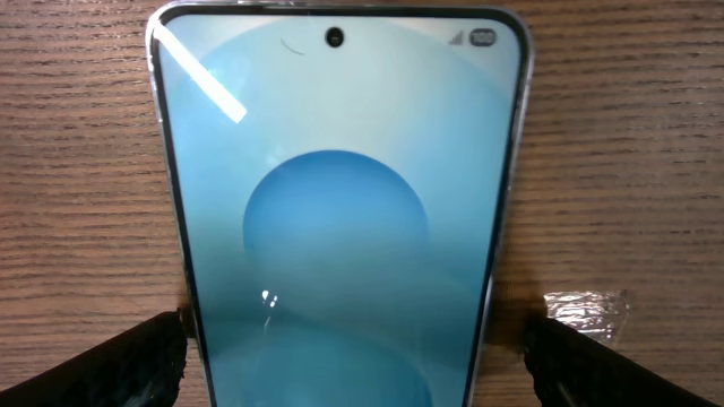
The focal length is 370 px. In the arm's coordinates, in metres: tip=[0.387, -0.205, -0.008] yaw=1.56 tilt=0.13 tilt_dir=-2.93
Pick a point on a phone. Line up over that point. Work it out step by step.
Phone: pixel (341, 109)
Going straight down, the gripper lands at: (359, 333)
Gap right in the picture ≈ -0.005 m
Gap up in the picture ≈ 0.057 m
Picture right, in the arm's axes = (cos(yaw), sin(yaw)) = (cos(1.56), sin(1.56)) = (0.011, 1.000)
Picture up, in the arm's axes = (-sin(yaw), cos(yaw)) = (-1.000, 0.011)
Move = gap right × picture right + gap up × picture up = -0.005 × (0.011, 1.000) + 0.057 × (-1.000, 0.011) = (-0.057, -0.004) m
Target = tip + move = (0.387, -0.205) + (-0.057, -0.004) = (0.330, -0.209) m
Length of the move = √((-0.057)² + (-0.004)²) = 0.057 m
Lined up to begin with (within 0.02 m)? 0.057 ≥ 0.02, so no
